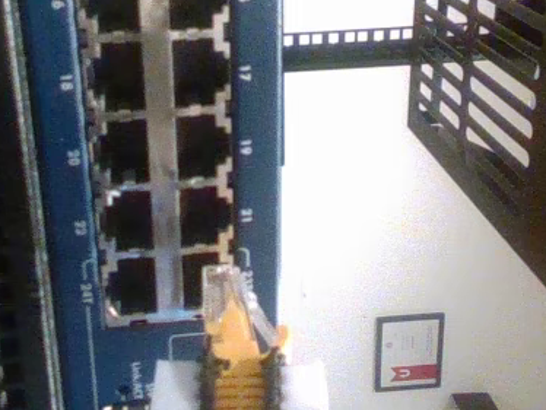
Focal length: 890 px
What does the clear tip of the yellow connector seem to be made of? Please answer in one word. Plastic
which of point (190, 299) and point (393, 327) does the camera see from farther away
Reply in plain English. My answer is point (393, 327).
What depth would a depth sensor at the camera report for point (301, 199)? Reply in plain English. I'd say 312.0 cm.
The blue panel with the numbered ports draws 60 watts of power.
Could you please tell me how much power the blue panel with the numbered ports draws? The blue panel draws 60 watts of power.
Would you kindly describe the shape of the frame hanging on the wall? The frame on the wall is rectangular.
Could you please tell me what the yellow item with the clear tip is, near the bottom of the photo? It is a network cable connector with a clear plastic plug.
